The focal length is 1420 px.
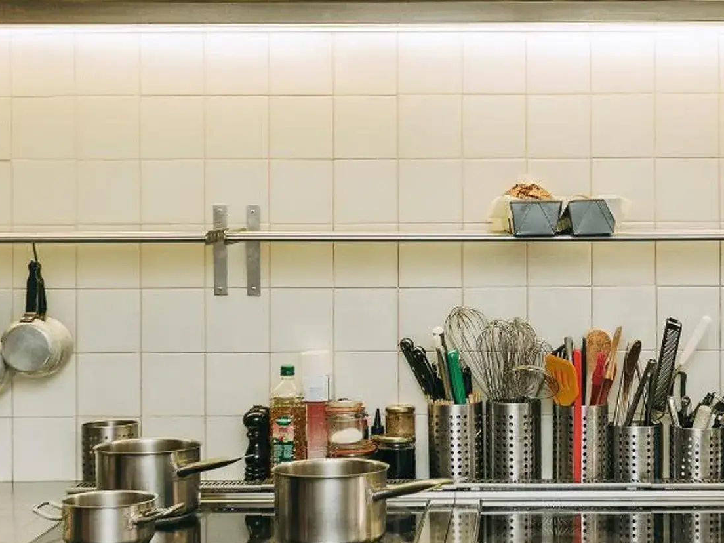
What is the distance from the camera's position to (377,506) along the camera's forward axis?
7.35 feet

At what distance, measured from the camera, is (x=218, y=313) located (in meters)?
2.77

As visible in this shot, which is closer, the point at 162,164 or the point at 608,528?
the point at 608,528

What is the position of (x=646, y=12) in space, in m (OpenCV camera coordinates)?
(0.50, -0.46, 2.46)

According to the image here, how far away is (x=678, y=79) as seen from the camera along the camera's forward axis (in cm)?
266

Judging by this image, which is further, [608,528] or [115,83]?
[115,83]

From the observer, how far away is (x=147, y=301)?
9.11 ft

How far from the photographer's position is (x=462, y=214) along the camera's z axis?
2.71m

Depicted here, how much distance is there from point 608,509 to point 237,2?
3.57 feet

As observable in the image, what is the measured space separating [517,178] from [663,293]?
36cm

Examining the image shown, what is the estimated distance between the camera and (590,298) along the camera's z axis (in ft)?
8.83

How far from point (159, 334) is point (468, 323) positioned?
588 mm

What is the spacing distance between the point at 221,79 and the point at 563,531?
1.08 meters

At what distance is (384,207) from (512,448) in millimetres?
527

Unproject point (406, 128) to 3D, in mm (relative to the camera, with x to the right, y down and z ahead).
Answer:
(87, -273, 2715)

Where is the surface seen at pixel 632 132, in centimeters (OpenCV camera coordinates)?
(51, -27, 267)

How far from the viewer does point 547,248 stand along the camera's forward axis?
270cm

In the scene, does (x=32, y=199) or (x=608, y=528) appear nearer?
(x=608, y=528)

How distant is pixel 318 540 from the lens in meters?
2.19

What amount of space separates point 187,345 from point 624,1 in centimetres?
105

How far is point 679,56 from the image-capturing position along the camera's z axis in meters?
2.65
